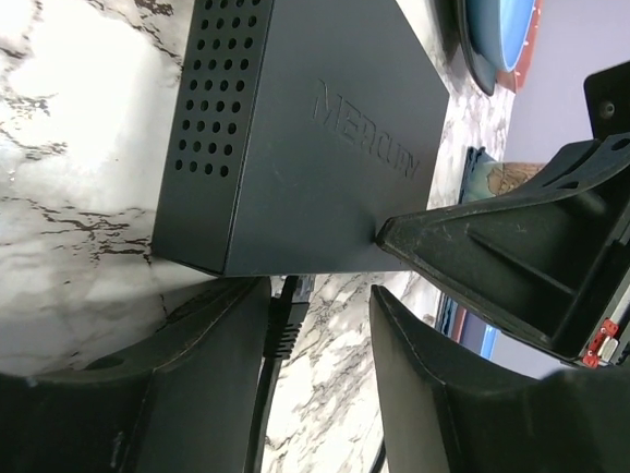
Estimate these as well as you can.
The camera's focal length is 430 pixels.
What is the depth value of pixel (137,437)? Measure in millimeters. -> 61mm
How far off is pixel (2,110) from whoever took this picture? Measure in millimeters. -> 77mm
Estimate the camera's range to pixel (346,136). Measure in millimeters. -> 135mm
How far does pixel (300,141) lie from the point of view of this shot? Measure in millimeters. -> 114mm
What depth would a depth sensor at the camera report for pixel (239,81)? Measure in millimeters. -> 99mm
